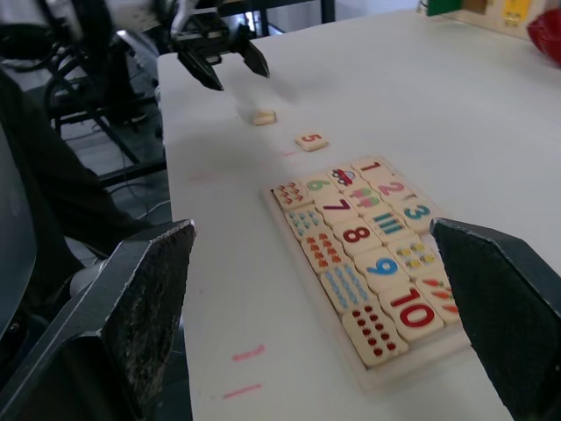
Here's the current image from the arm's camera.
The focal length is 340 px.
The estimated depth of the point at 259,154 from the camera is 15.2 inches.
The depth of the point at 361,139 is 15.0 inches.
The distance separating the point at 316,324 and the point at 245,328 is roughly 1.8 inches.
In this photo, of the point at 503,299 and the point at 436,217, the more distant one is the point at 436,217.
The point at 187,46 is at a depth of 16.5 inches.
